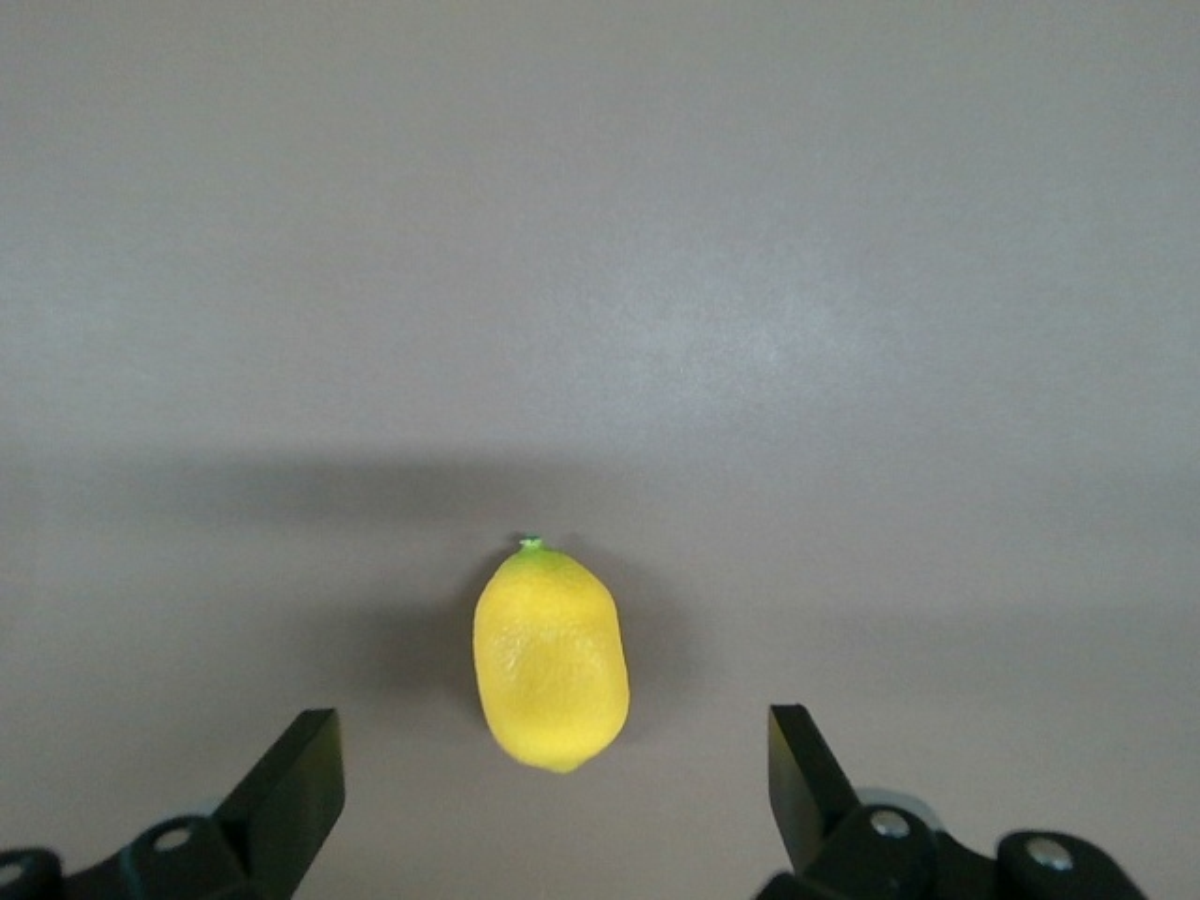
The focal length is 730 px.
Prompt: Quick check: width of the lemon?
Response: I'd put it at 56 mm.

